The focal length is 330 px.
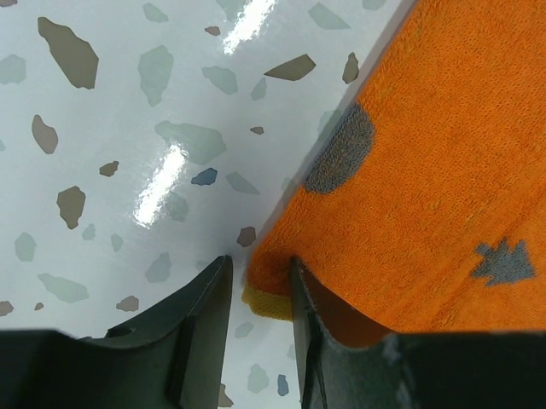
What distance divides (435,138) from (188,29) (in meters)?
0.102

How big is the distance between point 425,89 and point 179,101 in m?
0.093

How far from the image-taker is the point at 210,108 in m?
0.126

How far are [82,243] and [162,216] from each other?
0.038 m

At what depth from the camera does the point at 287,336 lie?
169mm

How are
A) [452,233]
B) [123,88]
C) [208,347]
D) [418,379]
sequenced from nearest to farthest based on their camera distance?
[418,379] < [208,347] < [123,88] < [452,233]

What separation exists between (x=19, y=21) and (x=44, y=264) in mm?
95

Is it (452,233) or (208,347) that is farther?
(452,233)

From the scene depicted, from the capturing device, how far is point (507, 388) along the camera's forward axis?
0.030 m

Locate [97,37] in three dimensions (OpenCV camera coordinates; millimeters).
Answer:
(-63, -59, 114)

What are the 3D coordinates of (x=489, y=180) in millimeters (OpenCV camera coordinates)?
(89, -11, 139)

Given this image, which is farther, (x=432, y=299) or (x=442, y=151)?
(x=432, y=299)

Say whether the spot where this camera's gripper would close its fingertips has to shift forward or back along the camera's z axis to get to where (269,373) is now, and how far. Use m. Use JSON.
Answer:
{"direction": "forward", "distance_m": 0.029}

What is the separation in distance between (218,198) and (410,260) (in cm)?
9.1

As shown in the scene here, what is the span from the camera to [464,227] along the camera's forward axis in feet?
0.481

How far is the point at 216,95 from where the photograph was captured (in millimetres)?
124

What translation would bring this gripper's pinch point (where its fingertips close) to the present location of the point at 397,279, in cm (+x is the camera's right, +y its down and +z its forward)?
(6.4, 1.0, 0.6)

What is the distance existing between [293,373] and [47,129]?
0.533 ft

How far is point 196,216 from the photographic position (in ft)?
0.465

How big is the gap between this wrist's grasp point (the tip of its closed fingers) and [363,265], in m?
0.047

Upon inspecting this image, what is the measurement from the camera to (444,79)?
0.410 ft

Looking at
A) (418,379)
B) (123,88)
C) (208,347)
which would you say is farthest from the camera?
(123,88)

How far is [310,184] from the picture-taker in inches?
5.43

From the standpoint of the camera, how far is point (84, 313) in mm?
155

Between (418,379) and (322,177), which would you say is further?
(322,177)

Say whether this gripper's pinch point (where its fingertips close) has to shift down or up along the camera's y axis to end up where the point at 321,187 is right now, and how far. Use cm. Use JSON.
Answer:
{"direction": "up", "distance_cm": 3.3}

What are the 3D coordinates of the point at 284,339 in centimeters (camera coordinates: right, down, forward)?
(0.3, 6.8, 17.0)
